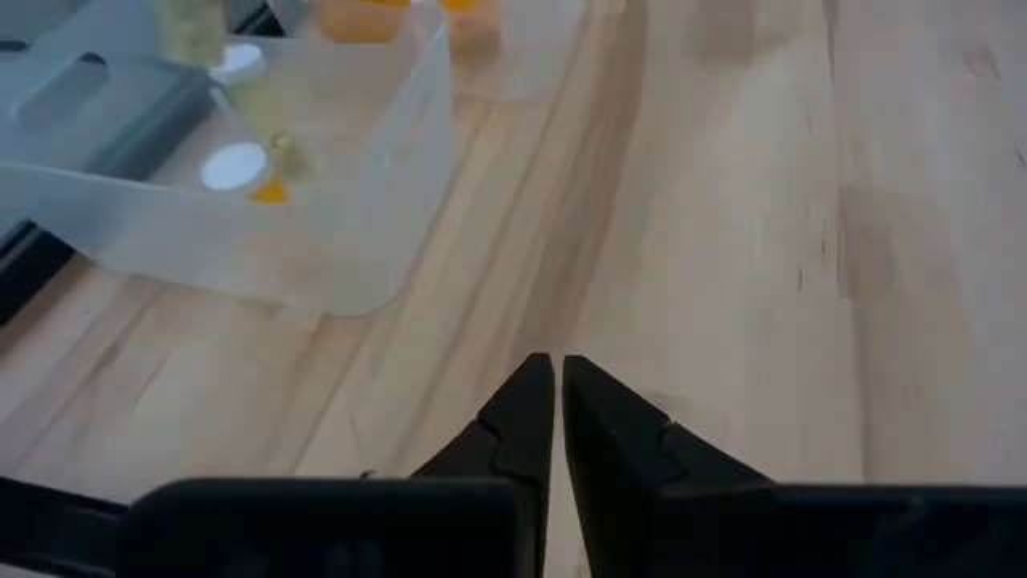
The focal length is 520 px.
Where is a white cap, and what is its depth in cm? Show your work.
Location: (236, 167)
Edge pixels: (202, 170), (271, 170)
Apparent size = 271 - 202 = 69 px
Actual size ≈ 2.8 cm
Depth = focal length · actual size / apparent size = 520 · 2.8 / 69 = 21.1 cm
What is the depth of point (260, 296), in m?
0.25
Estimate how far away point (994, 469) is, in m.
0.19
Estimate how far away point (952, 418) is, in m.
0.20
